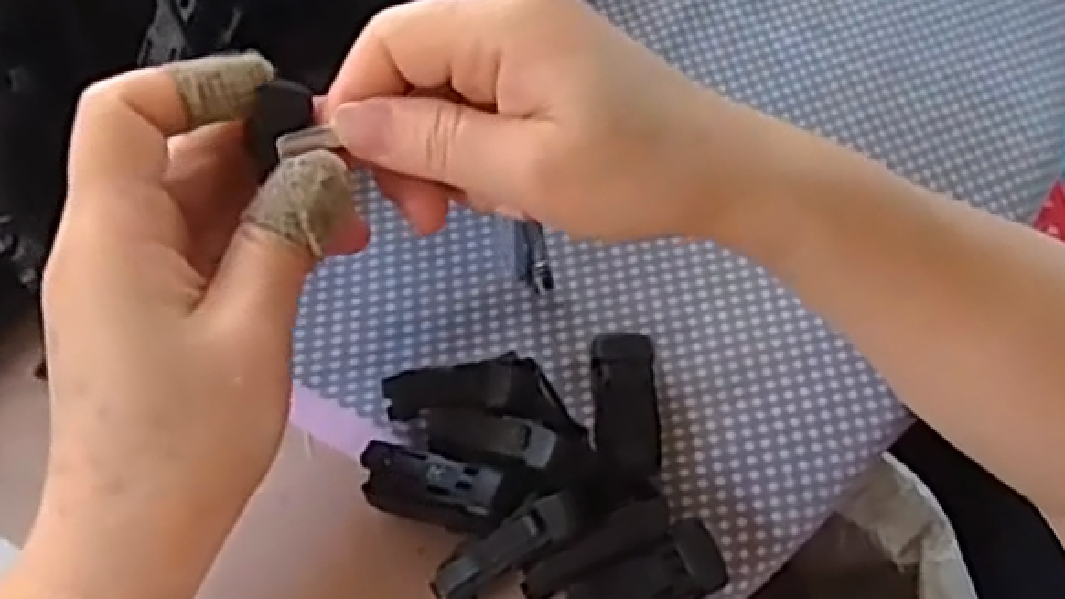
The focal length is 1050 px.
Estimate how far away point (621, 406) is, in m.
0.324
